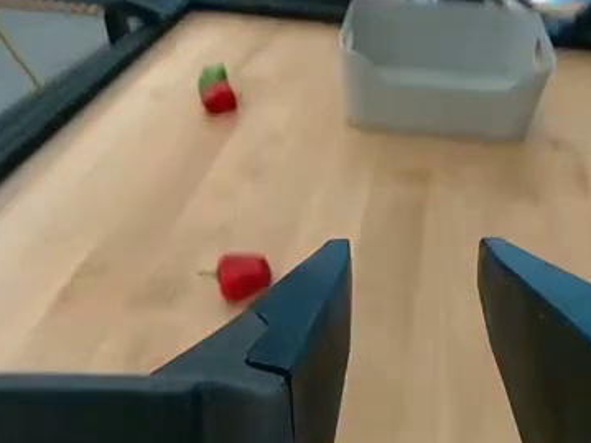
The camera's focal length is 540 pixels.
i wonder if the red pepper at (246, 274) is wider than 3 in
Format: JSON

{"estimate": false}

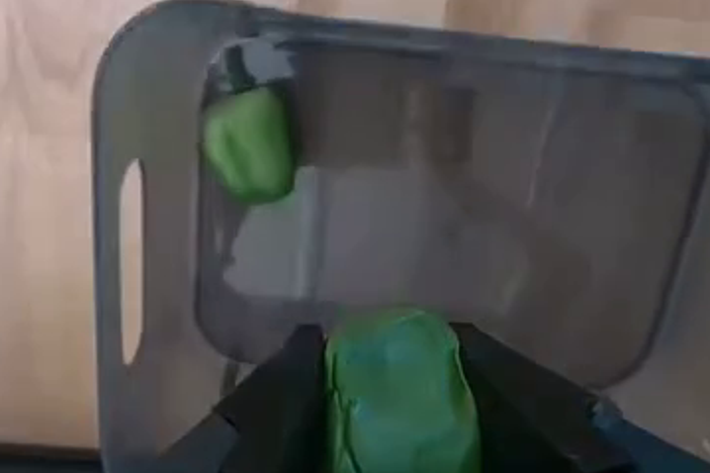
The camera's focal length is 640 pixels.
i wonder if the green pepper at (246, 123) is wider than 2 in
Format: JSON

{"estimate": false}

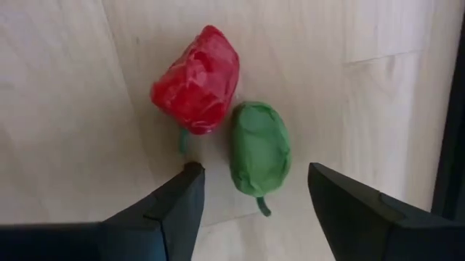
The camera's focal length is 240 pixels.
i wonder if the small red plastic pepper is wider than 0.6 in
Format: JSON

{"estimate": true}

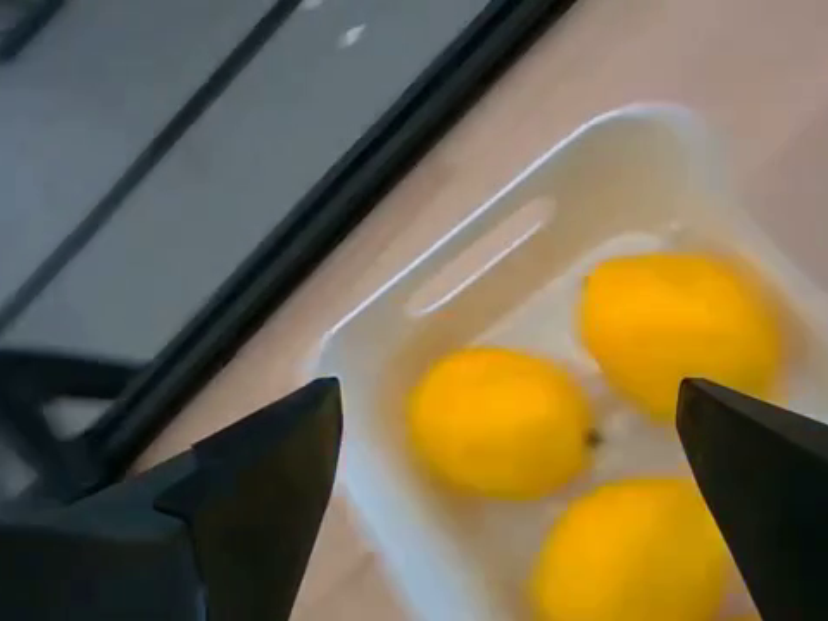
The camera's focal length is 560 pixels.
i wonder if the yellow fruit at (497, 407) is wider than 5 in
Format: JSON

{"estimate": false}

